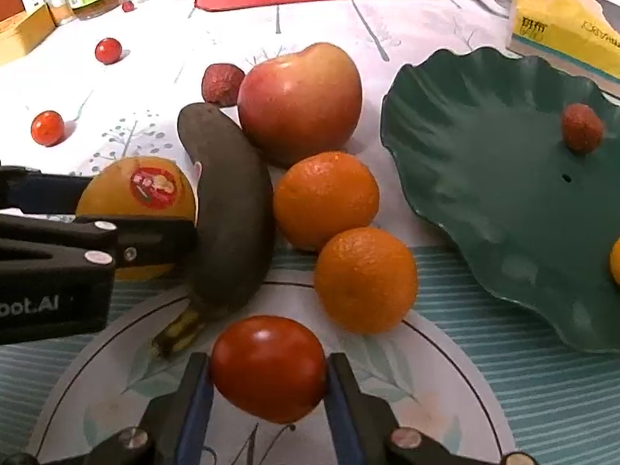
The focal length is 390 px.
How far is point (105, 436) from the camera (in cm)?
14.0
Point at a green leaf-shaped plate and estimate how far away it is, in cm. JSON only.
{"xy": [509, 219], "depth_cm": 17.1}
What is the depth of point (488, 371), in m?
0.14
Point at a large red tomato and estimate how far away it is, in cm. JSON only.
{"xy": [268, 369], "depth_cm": 10.2}
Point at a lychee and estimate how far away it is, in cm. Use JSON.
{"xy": [583, 129], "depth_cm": 17.3}
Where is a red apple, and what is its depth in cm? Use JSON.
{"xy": [300, 100], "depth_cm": 17.1}
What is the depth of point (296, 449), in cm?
13.2
